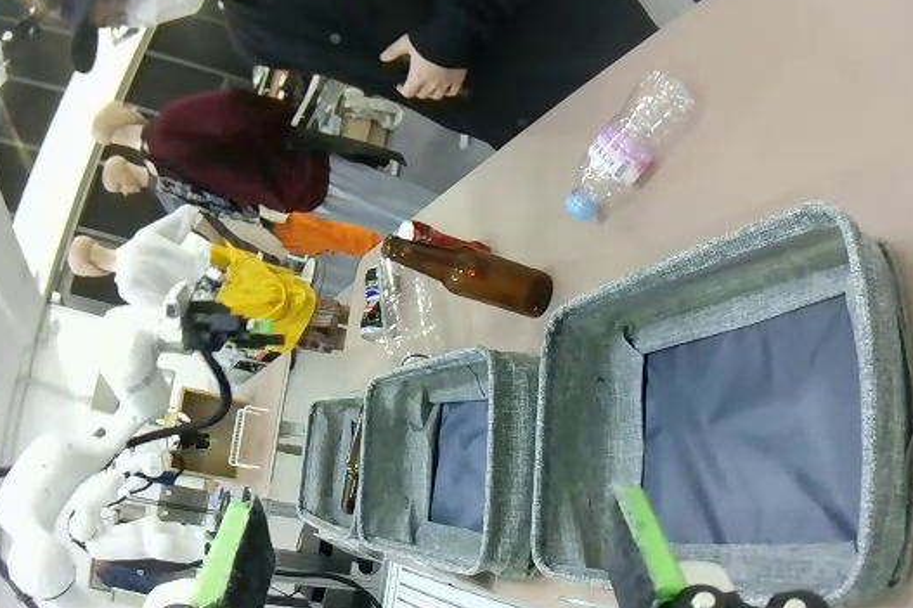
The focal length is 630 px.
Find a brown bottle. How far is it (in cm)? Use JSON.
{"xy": [479, 276], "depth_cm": 66.2}
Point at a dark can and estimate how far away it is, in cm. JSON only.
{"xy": [371, 314], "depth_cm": 120.7}
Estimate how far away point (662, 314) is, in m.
0.490
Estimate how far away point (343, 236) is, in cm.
285.2
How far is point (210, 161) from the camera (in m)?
2.095
